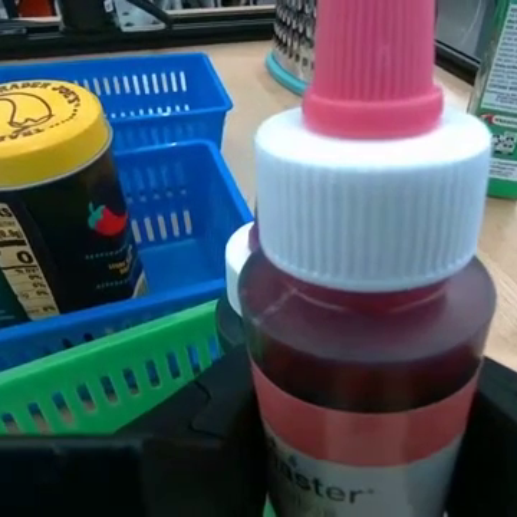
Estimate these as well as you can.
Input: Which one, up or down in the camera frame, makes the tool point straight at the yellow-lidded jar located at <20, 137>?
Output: Up
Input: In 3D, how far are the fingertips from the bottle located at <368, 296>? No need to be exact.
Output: Approximately 0.06 m
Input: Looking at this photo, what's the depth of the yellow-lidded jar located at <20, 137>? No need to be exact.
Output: Approximately 0.13 m
